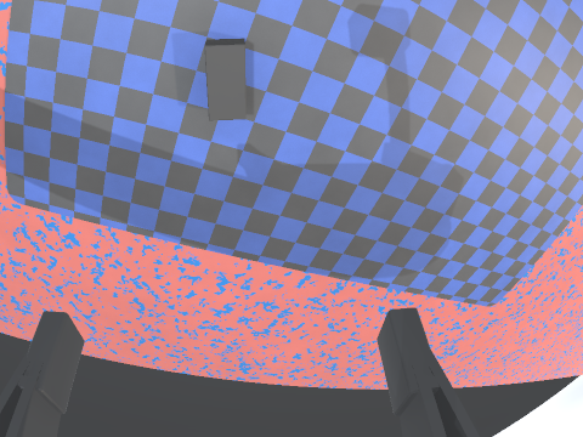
The block seen at 226,79 lies at roughly 23.6 centimetres from the camera.
The spot at 332,285 lies at roughly 41.1 centimetres from the camera.
The spot at 569,55 lies at roughly 26.2 centimetres from the camera.
The spot at 249,10 lies at roughly 22.6 centimetres from the camera.
The spot at 111,185 lies at roughly 29.7 centimetres from the camera.
The spot at 167,227 lies at roughly 33.3 centimetres from the camera.
Subtracting the depth of the spot at 51,198 from that of the spot at 491,370 gives 34.8 centimetres.
The distance from the spot at 167,227 to the block seen at 226,79 is 15.6 centimetres.
